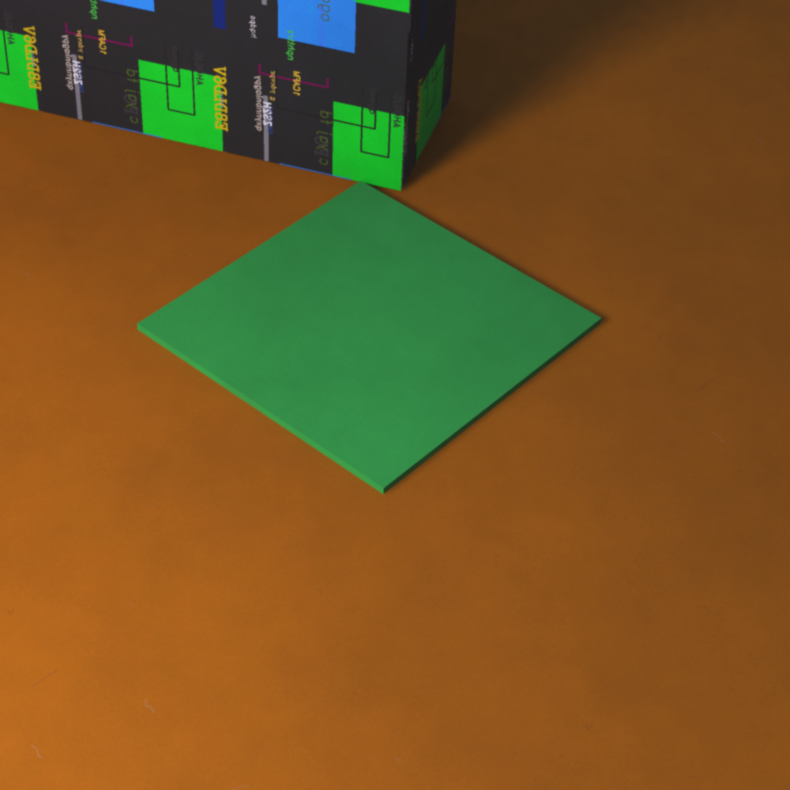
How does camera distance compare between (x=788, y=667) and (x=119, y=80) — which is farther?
(x=119, y=80)

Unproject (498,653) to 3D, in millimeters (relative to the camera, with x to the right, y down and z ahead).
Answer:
(28, 70, 518)

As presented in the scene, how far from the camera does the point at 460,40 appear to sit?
0.739 m

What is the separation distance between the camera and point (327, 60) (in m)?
0.639

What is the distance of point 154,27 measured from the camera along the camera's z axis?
2.141 ft

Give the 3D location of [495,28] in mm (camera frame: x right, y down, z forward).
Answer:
(39, -144, 746)

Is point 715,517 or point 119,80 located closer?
point 715,517

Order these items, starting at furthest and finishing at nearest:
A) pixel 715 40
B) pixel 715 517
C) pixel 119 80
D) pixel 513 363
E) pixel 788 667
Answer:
1. pixel 715 40
2. pixel 119 80
3. pixel 513 363
4. pixel 715 517
5. pixel 788 667

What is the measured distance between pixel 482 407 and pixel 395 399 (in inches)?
1.06

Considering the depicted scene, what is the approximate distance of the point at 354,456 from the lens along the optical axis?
567 mm

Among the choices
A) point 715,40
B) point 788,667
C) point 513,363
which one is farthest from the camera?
point 715,40

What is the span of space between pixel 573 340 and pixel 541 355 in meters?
0.013

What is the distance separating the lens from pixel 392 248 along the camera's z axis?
0.640m

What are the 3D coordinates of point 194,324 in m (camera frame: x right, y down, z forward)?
(-0.064, -0.023, 0.608)

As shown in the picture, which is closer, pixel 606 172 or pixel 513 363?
pixel 513 363

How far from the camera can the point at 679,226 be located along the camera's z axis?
2.160 ft

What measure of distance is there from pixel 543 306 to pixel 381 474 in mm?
94

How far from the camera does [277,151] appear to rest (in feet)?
2.203

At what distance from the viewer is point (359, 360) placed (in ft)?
1.963

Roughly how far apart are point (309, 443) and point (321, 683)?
91 millimetres

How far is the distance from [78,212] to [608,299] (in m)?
0.183

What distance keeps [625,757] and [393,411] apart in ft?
0.454

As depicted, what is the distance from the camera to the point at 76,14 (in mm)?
659
